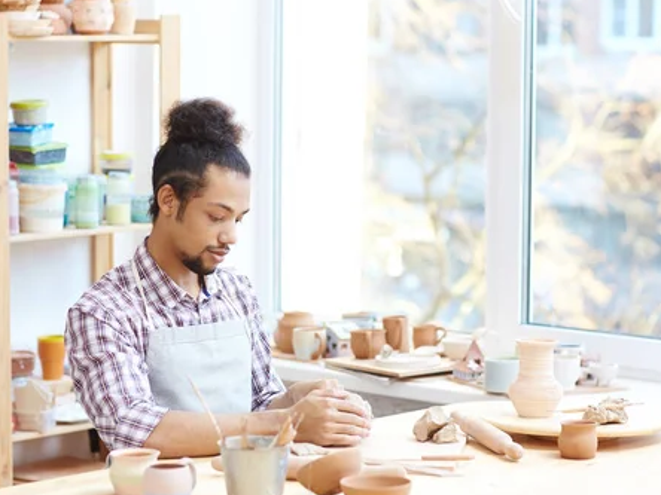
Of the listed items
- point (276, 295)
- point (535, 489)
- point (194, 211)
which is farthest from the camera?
point (276, 295)

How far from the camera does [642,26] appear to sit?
5.88m

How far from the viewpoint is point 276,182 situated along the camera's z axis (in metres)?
7.23

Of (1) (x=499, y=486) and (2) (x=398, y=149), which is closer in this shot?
(1) (x=499, y=486)

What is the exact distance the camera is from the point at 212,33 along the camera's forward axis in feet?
22.9

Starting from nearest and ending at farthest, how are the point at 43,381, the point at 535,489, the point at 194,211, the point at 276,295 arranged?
the point at 535,489 → the point at 194,211 → the point at 43,381 → the point at 276,295

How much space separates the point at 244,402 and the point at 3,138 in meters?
1.31

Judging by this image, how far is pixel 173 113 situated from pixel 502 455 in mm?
1054

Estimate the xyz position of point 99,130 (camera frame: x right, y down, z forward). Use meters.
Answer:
(-0.67, -0.34, 6.56)

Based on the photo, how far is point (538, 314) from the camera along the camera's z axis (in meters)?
6.31

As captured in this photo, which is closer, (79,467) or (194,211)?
(194,211)

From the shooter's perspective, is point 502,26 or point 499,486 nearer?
point 499,486

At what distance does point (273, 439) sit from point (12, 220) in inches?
95.8

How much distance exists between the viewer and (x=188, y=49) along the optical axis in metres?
6.84

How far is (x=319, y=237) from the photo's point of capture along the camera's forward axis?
23.5 ft

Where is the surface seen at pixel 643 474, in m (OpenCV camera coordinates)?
(0.54, 0.39, 3.88)

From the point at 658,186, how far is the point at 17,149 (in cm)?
170

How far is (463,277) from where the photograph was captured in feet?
21.7

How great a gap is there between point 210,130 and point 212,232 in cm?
23

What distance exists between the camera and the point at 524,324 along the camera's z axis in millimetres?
6294

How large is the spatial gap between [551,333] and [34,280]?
1.47 metres

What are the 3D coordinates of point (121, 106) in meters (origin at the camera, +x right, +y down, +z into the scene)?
(-0.62, -0.42, 6.70)

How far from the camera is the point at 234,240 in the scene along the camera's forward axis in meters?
4.51
